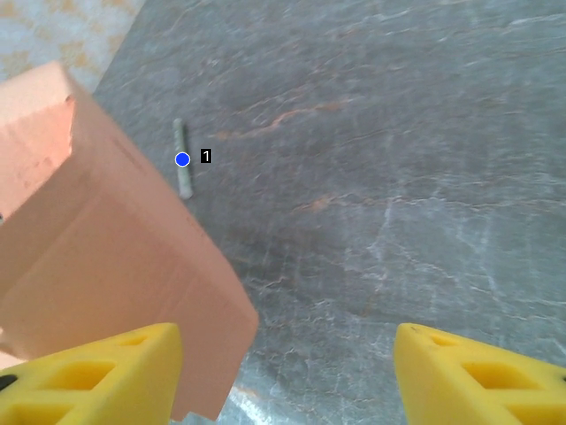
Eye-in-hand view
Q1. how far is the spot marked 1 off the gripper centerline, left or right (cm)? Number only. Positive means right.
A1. -12.6

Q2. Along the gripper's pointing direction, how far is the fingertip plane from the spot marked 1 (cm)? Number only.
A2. 33.3

